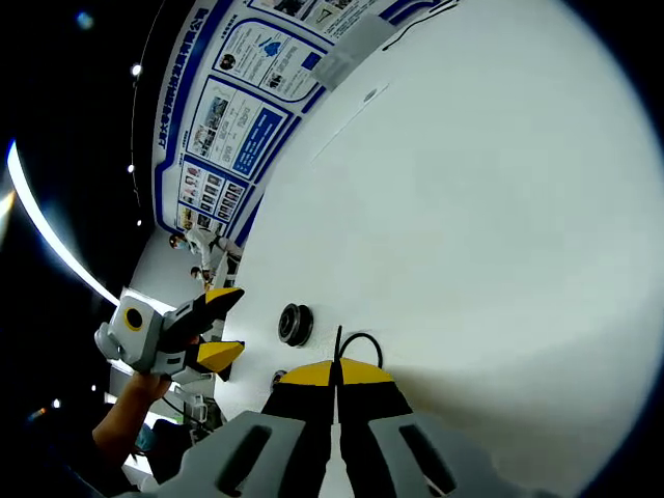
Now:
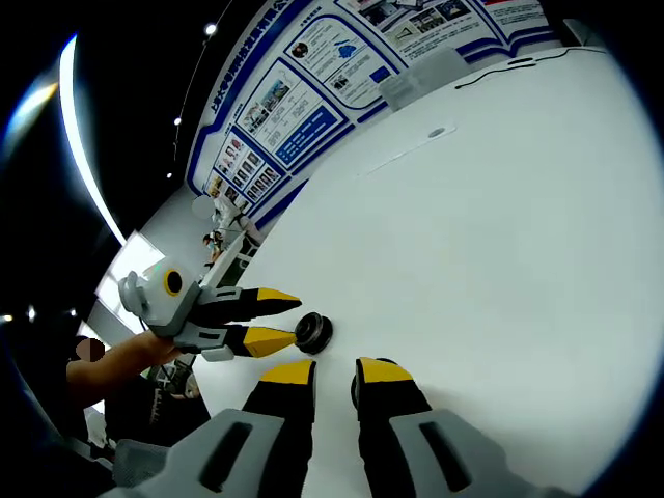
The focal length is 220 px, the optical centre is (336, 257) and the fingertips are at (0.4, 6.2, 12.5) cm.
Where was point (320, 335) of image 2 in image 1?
[300, 325]
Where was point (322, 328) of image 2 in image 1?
[300, 317]
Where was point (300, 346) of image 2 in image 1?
[285, 340]
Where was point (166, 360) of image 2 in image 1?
[161, 394]
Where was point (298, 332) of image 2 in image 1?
[280, 327]
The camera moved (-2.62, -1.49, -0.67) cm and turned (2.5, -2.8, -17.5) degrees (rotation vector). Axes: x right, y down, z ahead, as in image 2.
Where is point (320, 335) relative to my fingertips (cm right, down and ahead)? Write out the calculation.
Match in image 1: (300, 325)
Lens distortion: small
Corrected for the turn = (300, 325) rotated by (-2.5, 2.8, 17.5) degrees = (290, 322)
Shift in x = 290 - 320 = -30 px
Pixels from centre = 290 - 336 = -46 px
Depth = (focal length · move right - pixels from centre · move ahead) / shift = (220 · (-2.62) - (-46) · (-0.67)) / (-30) = (-576.4 - 30.82) / (-30) = -607.22 / (-30) = 20.2 cm
Right of the camera ≈ -1.5 cm
Down from the camera ≈ 7.5 cm
Offset = (right, down, depth) - fingertips = (-1.5, 7.5, 20.2) - (0.4, 6.2, 12.5) = (-1.9, 1.3, 7.7) cm
Between the fingers? no
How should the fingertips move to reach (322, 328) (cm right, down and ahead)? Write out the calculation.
Match in image 1: (300, 317)
Lens distortion: small
Corrected for the turn = (300, 317) rotated by (-2.5, 2.8, 17.5) degrees = (293, 315)
Shift in x = 293 - 322 = -29 px
Pixels from centre = 293 - 336 = -43 px
Depth = (focal length · move right - pixels from centre · move ahead) / shift = (220 · (-2.62) - (-43) · (-0.67)) / (-29) = (-576.4 - 28.81) / (-29) = -605.21 / (-29) = 20.9 cm
Right of the camera ≈ -1.4 cm
Down from the camera ≈ 7.0 cm
Offset = (right, down, depth) - fingertips = (-1.4, 7.0, 20.9) - (0.4, 6.2, 12.5) = (-1.8, 0.8, 8.4) cm
Between the fingers? no
